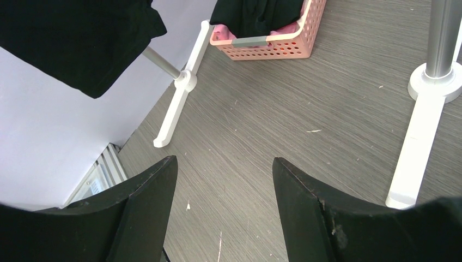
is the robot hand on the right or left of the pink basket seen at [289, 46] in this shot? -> Left
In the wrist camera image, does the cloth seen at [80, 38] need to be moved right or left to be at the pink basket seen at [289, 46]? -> Right
